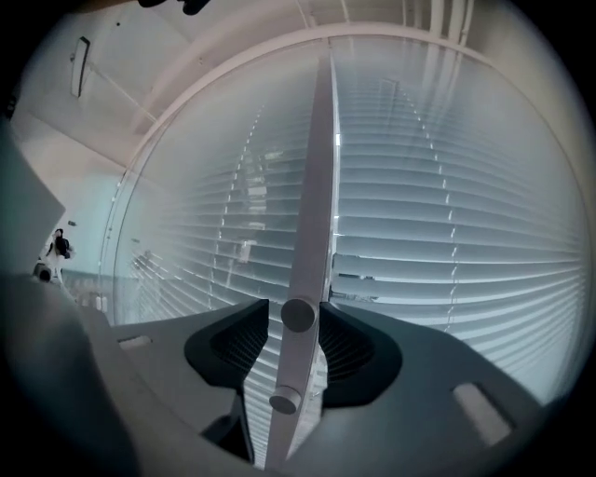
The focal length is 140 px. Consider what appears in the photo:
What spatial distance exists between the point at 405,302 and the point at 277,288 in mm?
150

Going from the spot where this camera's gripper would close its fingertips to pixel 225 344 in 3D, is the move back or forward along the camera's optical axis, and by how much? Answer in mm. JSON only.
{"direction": "back", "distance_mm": 57}

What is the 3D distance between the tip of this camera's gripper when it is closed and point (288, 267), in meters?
0.069

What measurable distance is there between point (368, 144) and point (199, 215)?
335mm

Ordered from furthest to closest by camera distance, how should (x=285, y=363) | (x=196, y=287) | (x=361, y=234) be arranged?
(x=196, y=287), (x=361, y=234), (x=285, y=363)

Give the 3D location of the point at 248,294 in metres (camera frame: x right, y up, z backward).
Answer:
(-0.071, -0.084, -0.186)

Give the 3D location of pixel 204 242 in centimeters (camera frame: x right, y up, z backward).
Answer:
(-17.8, -1.3, -24.0)

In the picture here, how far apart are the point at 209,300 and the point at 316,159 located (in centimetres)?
27.0

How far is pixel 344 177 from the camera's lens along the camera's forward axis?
0.173 m

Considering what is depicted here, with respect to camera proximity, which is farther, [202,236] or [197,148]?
[197,148]

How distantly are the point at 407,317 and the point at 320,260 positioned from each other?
0.118 meters

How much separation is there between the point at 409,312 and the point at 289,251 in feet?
0.518

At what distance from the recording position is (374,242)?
14.6 cm

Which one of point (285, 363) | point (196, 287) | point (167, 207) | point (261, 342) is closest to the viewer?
point (261, 342)

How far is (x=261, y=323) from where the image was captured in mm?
85

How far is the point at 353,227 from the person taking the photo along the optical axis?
6.13 inches

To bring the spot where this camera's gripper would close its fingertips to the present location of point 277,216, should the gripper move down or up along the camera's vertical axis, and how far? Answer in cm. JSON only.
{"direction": "up", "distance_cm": 8.1}

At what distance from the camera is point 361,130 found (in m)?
0.182

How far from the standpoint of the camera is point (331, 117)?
0.143m

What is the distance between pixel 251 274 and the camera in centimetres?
19.1

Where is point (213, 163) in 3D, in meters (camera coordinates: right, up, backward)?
(-0.201, 0.173, -0.286)

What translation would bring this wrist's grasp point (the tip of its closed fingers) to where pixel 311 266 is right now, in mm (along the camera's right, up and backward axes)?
(19, 27, -11)

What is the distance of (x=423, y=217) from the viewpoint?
13.3 centimetres

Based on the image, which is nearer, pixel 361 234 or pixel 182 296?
pixel 361 234

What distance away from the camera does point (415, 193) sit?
14.1 cm

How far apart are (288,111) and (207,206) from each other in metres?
0.271
